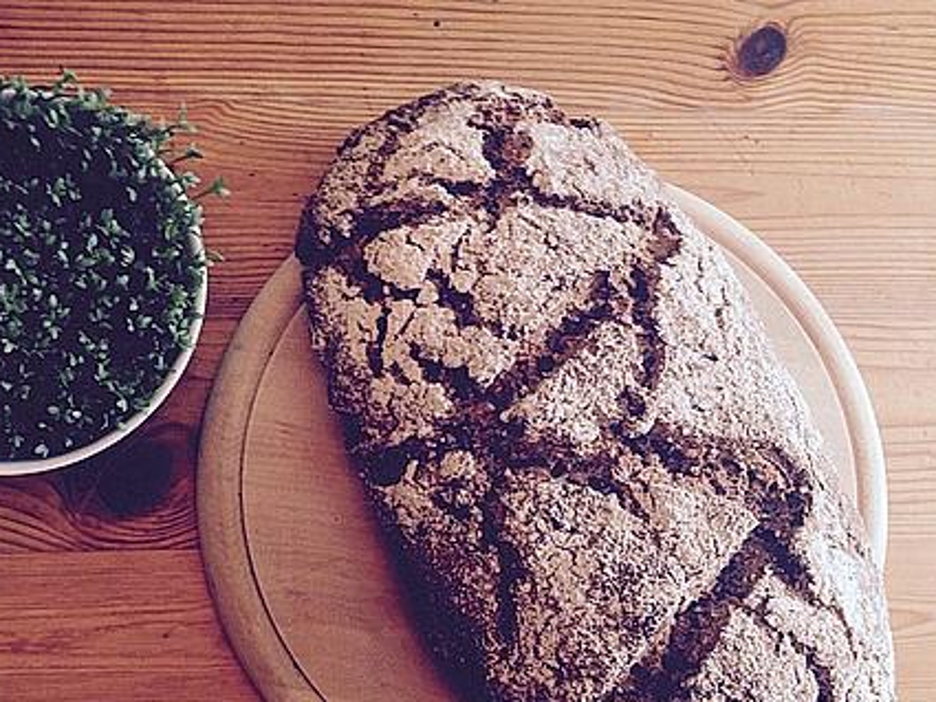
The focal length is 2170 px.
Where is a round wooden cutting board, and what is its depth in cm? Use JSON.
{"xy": [357, 593], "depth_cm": 87.8}
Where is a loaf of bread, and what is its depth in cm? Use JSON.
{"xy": [602, 480], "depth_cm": 80.6}
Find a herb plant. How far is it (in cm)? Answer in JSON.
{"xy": [7, 267], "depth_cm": 78.1}
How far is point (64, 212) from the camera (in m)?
0.80
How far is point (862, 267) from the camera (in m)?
0.94
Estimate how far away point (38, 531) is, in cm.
89.5
